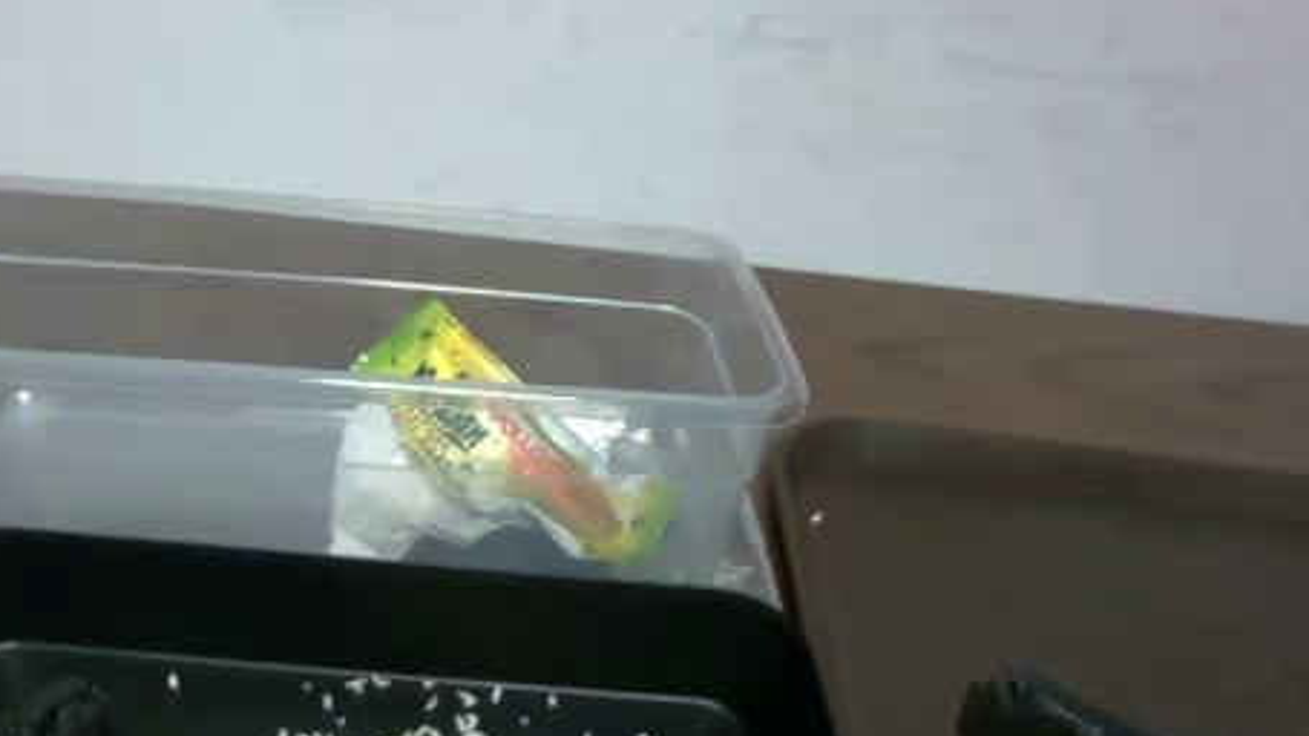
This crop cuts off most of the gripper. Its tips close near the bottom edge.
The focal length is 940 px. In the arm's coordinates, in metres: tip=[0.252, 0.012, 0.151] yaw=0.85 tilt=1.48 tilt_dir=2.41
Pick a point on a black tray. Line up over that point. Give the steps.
Black tray: pixel (185, 593)
Where the gripper would land: below the image
Error right in the image ≈ -0.094 m
Error up in the image ≈ 0.153 m
Image right, in the arm's axes = (cos(yaw), sin(yaw)) = (cos(0.85), sin(0.85)) = (0.660, 0.751)
Image up, in the arm's axes = (-sin(yaw), cos(yaw)) = (-0.751, 0.660)
Move = error right · image right + error up · image up = -0.094 · (0.660, 0.751) + 0.153 · (-0.751, 0.660) = (-0.177, 0.030) m
New position = tip + move = (0.252, 0.012) + (-0.177, 0.030) = (0.075, 0.042) m
Length of the move = √((-0.177)² + 0.030²) = 0.180 m
Lined up already (within 0.02 m)? 0.180 ≥ 0.02, so no
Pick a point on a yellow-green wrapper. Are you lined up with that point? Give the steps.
Yellow-green wrapper: pixel (504, 452)
Where the gripper would land: below the image
Error right in the image ≈ 0.000 m
Error up in the image ≈ 0.169 m
Image right, in the arm's axes = (cos(yaw), sin(yaw)) = (cos(0.85), sin(0.85)) = (0.660, 0.751)
Image up, in the arm's axes = (-sin(yaw), cos(yaw)) = (-0.751, 0.660)
Move = error right · image right + error up · image up = 0.000 · (0.660, 0.751) + 0.169 · (-0.751, 0.660) = (-0.127, 0.112) m
New position = tip + move = (0.252, 0.012) + (-0.127, 0.112) = (0.125, 0.124) m
Length of the move = √((-0.127)² + 0.112²) = 0.169 m
Lined up (within 0.02 m)? 0.169 ≥ 0.02, so no
